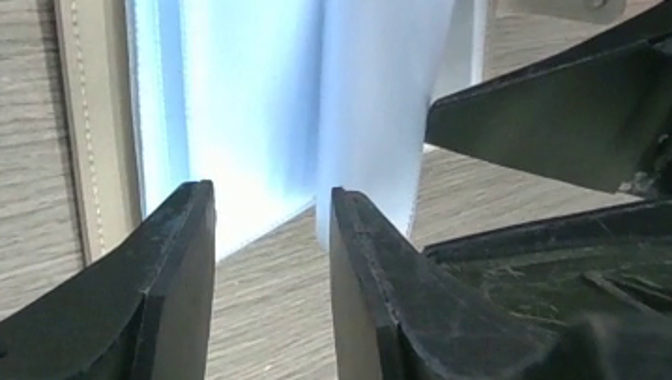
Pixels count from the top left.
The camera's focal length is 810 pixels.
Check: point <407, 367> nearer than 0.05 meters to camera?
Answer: No.
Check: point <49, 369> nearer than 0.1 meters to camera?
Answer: Yes.
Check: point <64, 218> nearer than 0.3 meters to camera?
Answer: Yes.
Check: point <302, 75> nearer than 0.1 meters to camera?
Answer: No.
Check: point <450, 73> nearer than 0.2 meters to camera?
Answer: No.
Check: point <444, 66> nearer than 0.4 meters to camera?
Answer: Yes.
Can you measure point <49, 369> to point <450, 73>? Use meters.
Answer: 0.233 meters.
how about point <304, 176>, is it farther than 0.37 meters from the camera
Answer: No.
